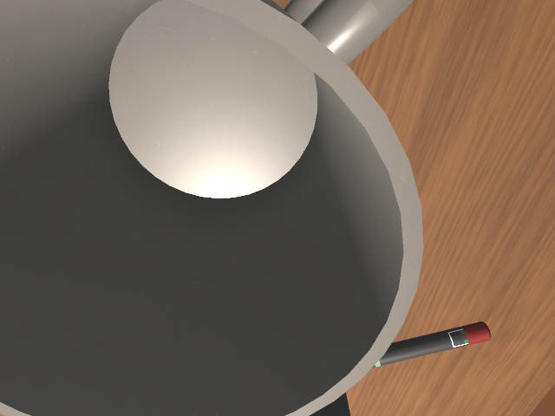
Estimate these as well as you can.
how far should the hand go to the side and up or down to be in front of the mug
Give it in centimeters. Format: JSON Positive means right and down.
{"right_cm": -2.8, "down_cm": -2.2}
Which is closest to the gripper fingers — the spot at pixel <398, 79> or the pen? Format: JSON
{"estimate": "spot at pixel <398, 79>"}
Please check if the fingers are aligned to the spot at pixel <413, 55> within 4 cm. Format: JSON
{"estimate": false}
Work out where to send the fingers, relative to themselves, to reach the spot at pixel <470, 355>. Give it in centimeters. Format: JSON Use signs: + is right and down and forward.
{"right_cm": 12.1, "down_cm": 9.0, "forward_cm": 2.4}
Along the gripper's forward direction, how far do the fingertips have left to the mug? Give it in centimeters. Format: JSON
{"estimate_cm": 1.5}
